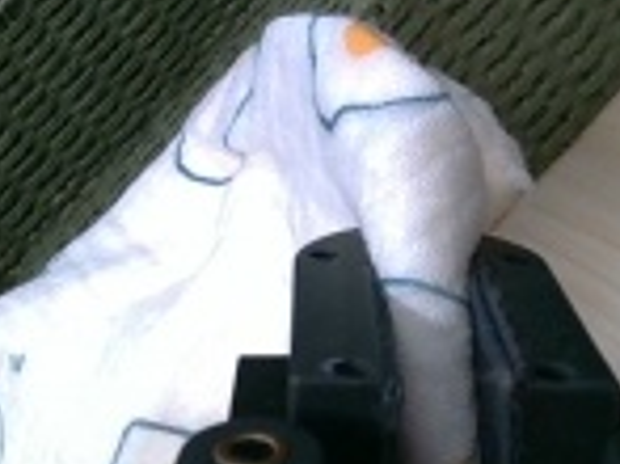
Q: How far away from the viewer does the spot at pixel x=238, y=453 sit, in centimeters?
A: 7.3 centimeters
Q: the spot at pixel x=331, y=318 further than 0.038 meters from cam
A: yes
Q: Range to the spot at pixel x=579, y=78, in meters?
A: 0.365 meters
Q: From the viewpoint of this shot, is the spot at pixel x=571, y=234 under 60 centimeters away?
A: yes
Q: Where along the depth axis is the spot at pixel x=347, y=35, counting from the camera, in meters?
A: 0.156 meters
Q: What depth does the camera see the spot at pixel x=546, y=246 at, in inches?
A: 14.2 inches
